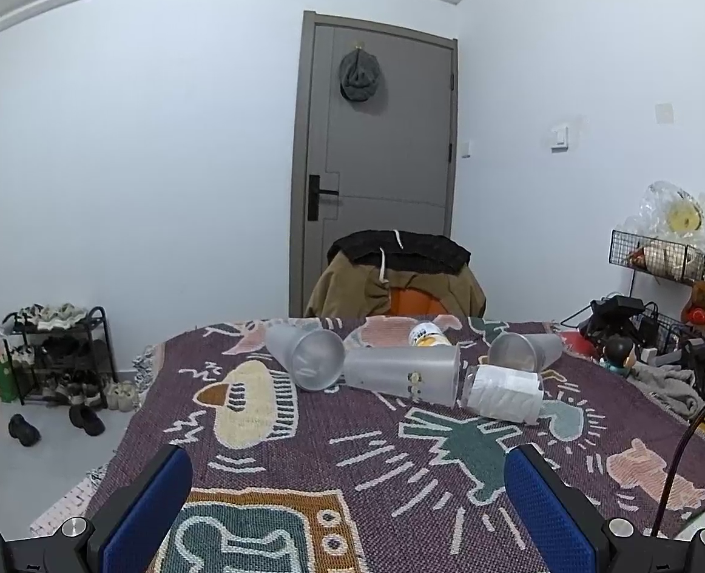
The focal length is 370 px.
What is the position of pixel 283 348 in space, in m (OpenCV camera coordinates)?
(-0.100, 0.090, 0.533)

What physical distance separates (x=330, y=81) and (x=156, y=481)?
199.7 cm

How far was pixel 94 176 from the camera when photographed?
1.53m

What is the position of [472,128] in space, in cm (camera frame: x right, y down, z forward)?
(62.7, -84.6, 178.1)

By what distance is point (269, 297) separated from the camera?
1917 millimetres

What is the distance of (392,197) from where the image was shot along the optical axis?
77.34 inches

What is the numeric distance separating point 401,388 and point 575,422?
25.5 cm

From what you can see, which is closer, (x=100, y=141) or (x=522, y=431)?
(x=522, y=431)

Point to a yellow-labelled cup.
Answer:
(428, 335)

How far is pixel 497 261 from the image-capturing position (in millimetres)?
1639

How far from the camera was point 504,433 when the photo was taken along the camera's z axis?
412 mm

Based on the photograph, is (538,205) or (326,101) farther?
(326,101)

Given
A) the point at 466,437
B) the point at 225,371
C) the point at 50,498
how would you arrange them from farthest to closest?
the point at 50,498
the point at 225,371
the point at 466,437

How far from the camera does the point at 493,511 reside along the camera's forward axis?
0.919 ft

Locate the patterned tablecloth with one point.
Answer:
[343, 493]

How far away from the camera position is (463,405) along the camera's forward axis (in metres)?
0.47

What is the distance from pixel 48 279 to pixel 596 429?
2.31 meters

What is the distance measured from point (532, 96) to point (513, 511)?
61.76 inches

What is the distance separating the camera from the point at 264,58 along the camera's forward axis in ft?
5.33
